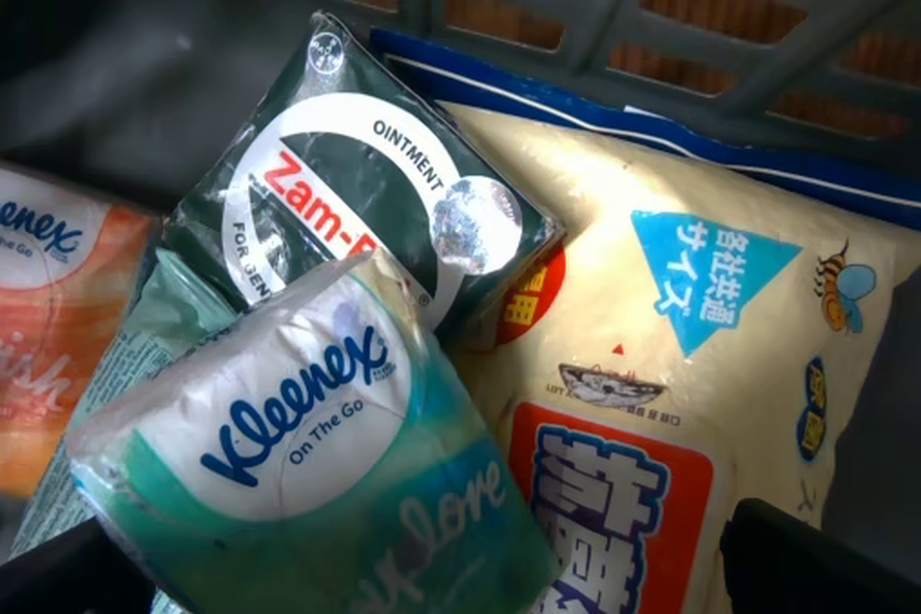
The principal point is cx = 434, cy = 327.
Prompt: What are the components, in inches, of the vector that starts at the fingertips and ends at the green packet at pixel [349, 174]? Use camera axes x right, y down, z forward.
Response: (-0.6, -2.5, 0.6)

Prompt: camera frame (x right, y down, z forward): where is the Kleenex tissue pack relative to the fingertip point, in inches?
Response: (-0.7, -0.5, -0.8)

